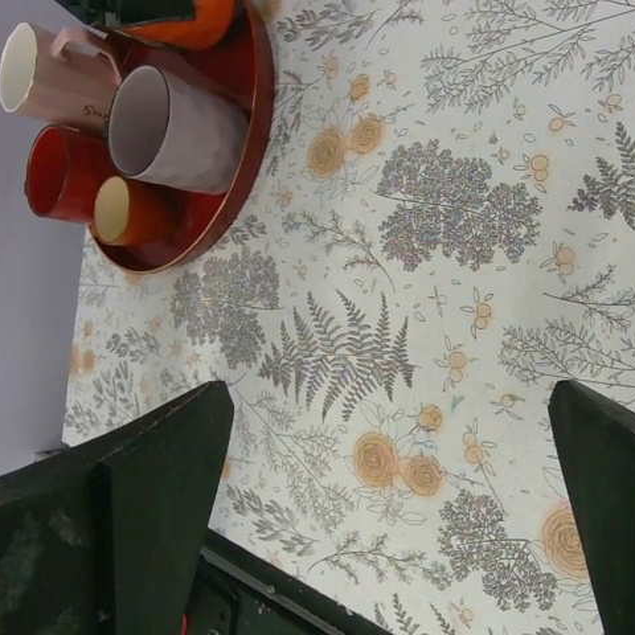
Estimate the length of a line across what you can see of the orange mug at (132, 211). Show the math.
Real size ≈ 7.0 cm
Edges: (94, 211), (171, 211)
Size in pixels = 171 - 94 = 77 px
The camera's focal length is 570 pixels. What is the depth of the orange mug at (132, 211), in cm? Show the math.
Depth = focal length × real size / size in pixels = 570 × 7.0 / 77 = 51.8 cm
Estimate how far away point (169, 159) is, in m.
0.440
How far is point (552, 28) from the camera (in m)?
0.346
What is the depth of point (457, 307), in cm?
37.6
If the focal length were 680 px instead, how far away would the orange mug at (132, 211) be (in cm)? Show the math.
Depth = focal length × real size / size in pixels = 680 × 7.0 / 77 = 61.8 cm
